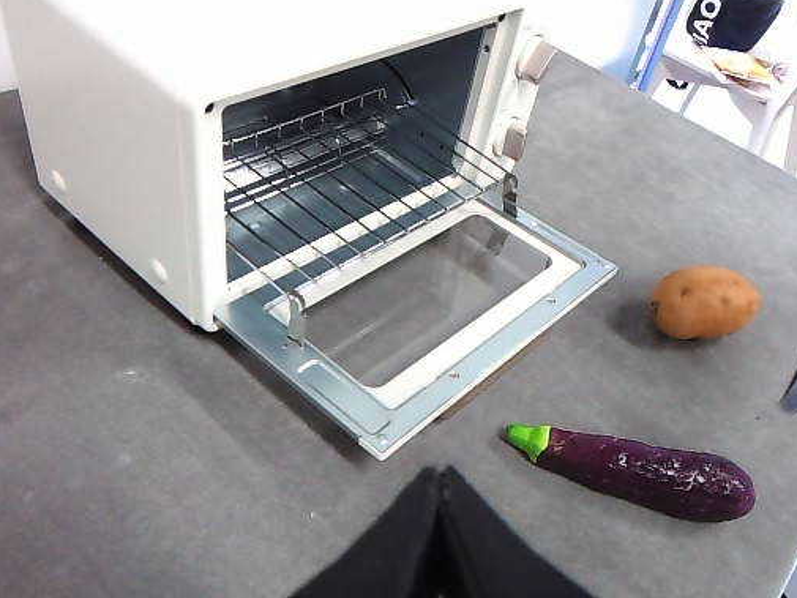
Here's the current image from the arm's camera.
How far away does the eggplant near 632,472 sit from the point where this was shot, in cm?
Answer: That's 47.6 cm.
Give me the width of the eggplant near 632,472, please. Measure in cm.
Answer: I'd put it at 3.9 cm.
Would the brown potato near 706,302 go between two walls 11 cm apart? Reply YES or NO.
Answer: YES
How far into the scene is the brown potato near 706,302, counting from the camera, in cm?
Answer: It's roughly 58.8 cm from the lens.
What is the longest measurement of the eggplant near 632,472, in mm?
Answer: 153 mm end to end.
